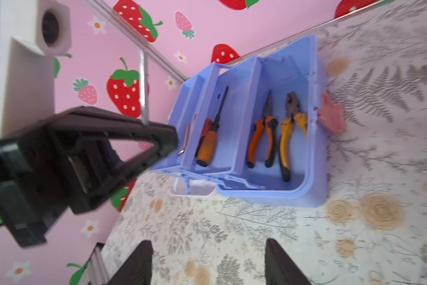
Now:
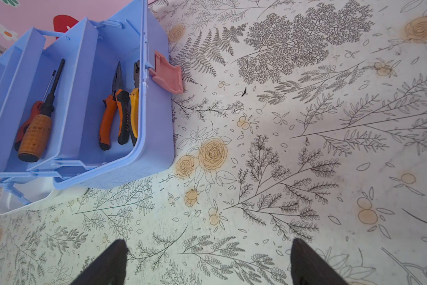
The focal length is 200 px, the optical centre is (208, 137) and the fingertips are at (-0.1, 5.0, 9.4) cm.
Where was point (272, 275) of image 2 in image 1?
out of view
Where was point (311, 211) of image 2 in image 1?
out of view
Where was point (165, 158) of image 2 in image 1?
[318, 197]
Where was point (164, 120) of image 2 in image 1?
[322, 160]
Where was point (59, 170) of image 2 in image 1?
[225, 181]
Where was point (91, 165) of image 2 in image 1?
[252, 185]
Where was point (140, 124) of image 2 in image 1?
[308, 165]
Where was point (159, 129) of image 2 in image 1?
[319, 170]
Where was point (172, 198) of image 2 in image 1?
[320, 240]
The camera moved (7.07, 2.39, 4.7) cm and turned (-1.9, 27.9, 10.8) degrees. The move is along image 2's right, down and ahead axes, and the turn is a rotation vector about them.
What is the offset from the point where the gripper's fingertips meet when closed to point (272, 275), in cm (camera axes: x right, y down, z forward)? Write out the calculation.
Same point in image 1: out of view, so can't triangulate
Depth by eye ≈ 17.9 cm
Right of the camera ≈ 5.8 cm
Down from the camera ≈ 11.6 cm
From the fingertips = (right, down, depth) − fingertips = (5.8, 11.6, 17.9) − (-0.1, 5.0, 9.4) = (5.9, 6.6, 8.5) cm
Would closing now pinch that exact spot? no
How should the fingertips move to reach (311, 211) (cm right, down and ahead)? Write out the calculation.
Same point in image 1: out of view, so can't triangulate
Depth by eye ≈ 18.3 cm
Right of the camera ≈ 9.5 cm
Down from the camera ≈ 6.3 cm
From the fingertips = (right, down, depth) − fingertips = (9.5, 6.3, 18.3) − (-0.1, 5.0, 9.4) = (9.6, 1.3, 8.9) cm
Would closing now pinch that exact spot? no
